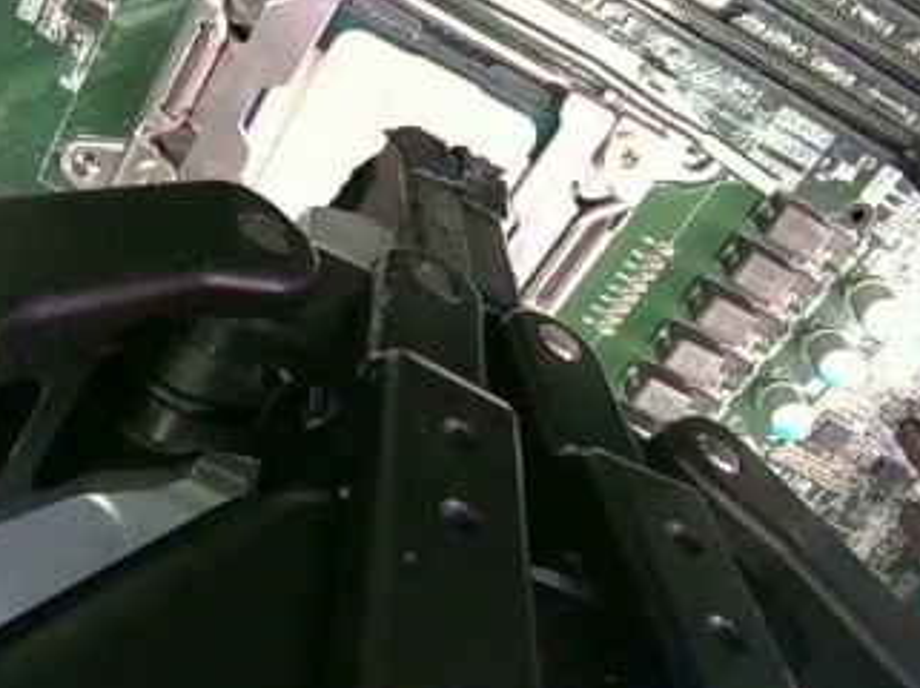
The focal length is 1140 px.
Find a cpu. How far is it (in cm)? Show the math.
Location: (359, 107)
Edge pixels: (251, 134), (486, 93)
Size in pixels = √((486 - 251)² + (134 - 93)²) = 239 px
Physical size ≈ 4.0 cm
Depth = focal length × physical size / size in pixels = 1140 × 4.0 / 239 = 19.1 cm
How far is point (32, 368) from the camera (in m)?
0.088
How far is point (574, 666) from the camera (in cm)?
8.4
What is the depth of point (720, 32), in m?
0.188
